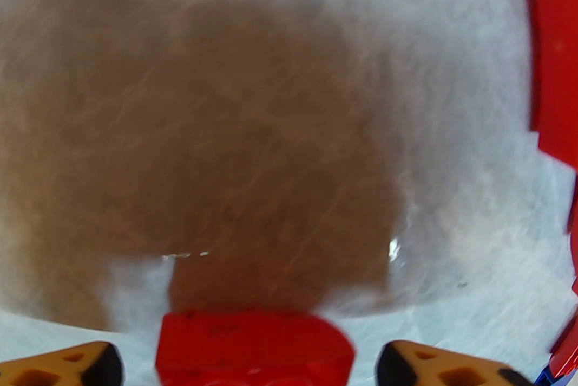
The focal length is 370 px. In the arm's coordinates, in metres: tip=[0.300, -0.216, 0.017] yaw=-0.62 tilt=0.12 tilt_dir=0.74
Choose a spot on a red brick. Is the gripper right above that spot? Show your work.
Red brick: at (253, 359)
Going straight down, the gripper lands at: (221, 345)
Offset right in the picture ≈ 0.007 m
Offset up in the picture ≈ 0.007 m, ignoring height (the point only appears below the landing spot because of the viewpoint)
Picture right, in the arm's axes = (cos(yaw), sin(yaw)) = (cos(-0.62), sin(-0.62)) = (0.814, -0.581)
Picture up, in the arm's axes = (-sin(yaw), cos(yaw)) = (0.581, 0.814)
Move = offset right × picture right + offset up × picture up = 0.007 × (0.814, -0.581) + 0.007 × (0.581, 0.814) = (0.010, 0.002) m
Goal = tip + move = (0.300, -0.216) + (0.010, 0.002) = (0.310, -0.214) m
Distance to move = √(0.010² + 0.002²) = 0.010 m
Lined up (within 0.02 m)? 0.010 < 0.02, so yes
